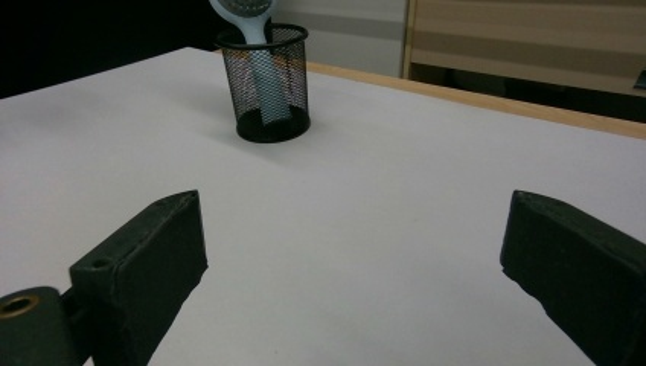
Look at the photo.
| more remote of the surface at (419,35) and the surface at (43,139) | The surface at (419,35) |
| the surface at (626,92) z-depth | 109.9 centimetres |
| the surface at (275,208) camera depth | 26.2 centimetres |
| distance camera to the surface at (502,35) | 122.5 centimetres |
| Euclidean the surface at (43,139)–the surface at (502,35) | 139.9 centimetres |
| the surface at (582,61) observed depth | 112.6 centimetres |
